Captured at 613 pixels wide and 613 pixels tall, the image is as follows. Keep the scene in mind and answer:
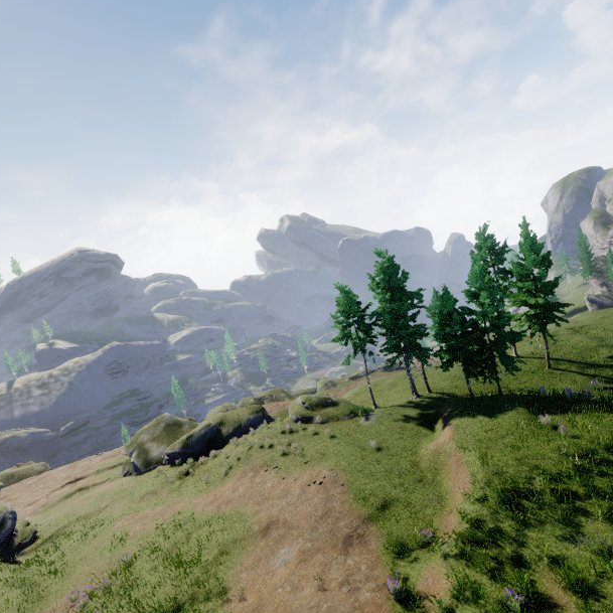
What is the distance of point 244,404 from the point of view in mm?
62338

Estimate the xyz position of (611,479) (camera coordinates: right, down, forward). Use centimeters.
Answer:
(1269, 723, 1348)

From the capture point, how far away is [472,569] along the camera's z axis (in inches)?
485

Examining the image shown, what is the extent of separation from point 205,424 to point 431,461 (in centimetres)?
2487

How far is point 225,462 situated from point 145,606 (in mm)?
12592

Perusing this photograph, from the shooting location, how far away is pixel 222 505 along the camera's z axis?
23.4 m

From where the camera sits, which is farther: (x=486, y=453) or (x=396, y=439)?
(x=396, y=439)

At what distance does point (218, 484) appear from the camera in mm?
26921

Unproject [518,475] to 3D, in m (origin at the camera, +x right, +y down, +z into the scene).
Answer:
(10.01, 8.00, 15.27)

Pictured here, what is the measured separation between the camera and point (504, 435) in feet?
59.7

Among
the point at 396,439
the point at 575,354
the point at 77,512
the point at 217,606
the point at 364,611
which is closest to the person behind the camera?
the point at 364,611

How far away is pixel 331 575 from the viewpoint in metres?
14.3

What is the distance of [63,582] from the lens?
2142cm

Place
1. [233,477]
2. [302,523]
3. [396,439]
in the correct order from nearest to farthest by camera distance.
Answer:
[302,523]
[396,439]
[233,477]

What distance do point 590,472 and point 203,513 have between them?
74.8ft

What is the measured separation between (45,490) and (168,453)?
27.7 metres

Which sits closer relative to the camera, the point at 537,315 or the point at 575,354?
the point at 537,315

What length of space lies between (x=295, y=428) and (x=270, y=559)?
12719 millimetres

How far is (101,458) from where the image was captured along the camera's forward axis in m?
54.4

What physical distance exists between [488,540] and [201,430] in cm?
2914

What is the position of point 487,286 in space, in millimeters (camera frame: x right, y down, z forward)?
(13215, -1408, 23442)

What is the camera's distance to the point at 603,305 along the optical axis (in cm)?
6147

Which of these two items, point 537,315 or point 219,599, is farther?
point 537,315
